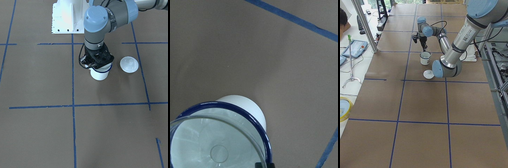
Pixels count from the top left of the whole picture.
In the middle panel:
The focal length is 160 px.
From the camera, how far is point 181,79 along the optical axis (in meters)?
0.263

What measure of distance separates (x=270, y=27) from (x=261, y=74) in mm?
71

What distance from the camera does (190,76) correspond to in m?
0.262

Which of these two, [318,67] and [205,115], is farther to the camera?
[318,67]

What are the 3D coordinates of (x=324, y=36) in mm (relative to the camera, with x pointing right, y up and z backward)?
(105, 71, -242)

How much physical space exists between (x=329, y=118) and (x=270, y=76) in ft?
0.366

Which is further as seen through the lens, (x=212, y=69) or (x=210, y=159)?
(x=212, y=69)

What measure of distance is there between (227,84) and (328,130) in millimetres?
171

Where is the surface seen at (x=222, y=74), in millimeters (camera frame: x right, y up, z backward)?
(-50, 15, -258)

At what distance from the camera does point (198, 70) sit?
26.0 cm

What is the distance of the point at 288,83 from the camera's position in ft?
0.821

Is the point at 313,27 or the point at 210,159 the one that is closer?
the point at 210,159

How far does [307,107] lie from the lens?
9.85 inches

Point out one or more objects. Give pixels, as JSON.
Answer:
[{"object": "clear funnel", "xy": [208, 143]}, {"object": "cup", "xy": [242, 104]}]

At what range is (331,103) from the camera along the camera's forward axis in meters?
0.247

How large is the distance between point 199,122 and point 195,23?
0.531 ft

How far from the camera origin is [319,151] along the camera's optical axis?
0.253 metres

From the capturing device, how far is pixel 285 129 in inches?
10.02
